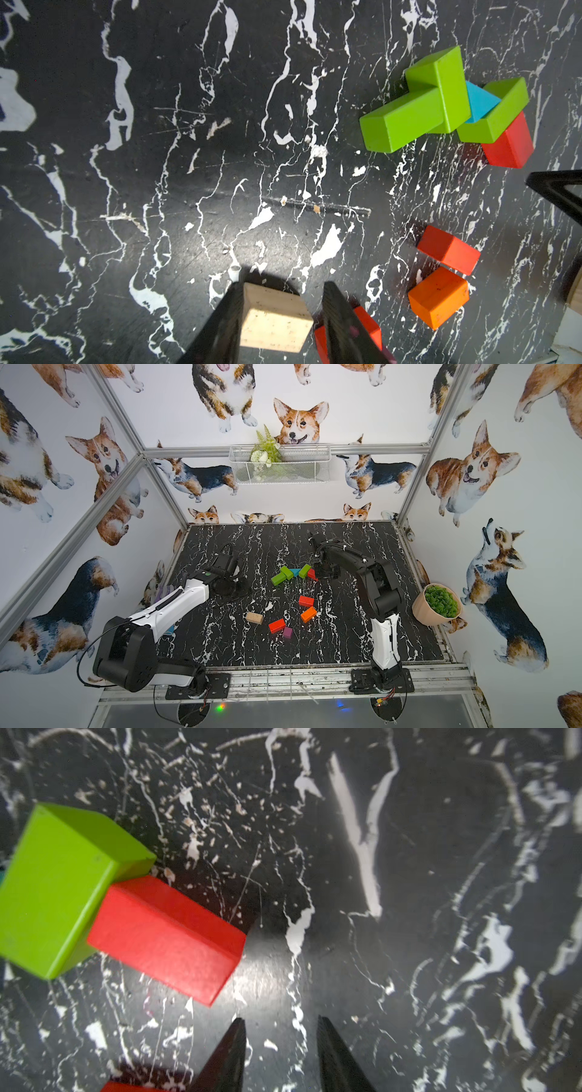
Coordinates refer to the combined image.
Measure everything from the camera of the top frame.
Between the spot at pixel (402, 293) and the teal triangle at (481, 102), which is at greater depth? The spot at pixel (402, 293)
Could you estimate how far the spot at pixel (239, 188) is from the camera? A rough figure will do. Approximately 157 mm
What is the depth value of the spot at pixel (400, 187)? A rough figure will do. Approximately 211 mm
Guess how far the spot at pixel (380, 25) is from the lens. A rough figure will do. Approximately 170 mm
Kindly provide the distance between the teal triangle at (481, 102) and the spot at pixel (402, 293). A rough figure will do. Approximately 206 mm
